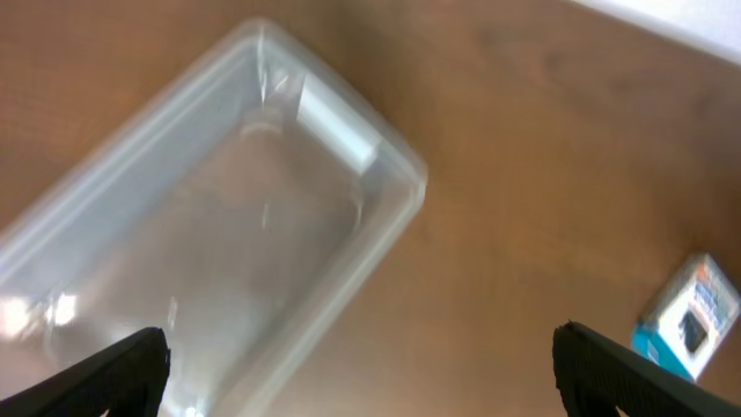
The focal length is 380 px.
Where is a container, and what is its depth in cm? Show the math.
Location: (214, 233)
Edge pixels: (89, 159), (299, 363)
Apparent size = √((299 − 89)² + (363 − 159)²) = 293 px
Real size ≈ 26.0 cm
Depth = focal length × real size / apparent size = 380 × 26.0 / 293 = 33.7 cm
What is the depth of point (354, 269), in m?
0.371
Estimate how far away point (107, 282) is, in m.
0.316
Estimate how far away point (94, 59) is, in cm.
33.6
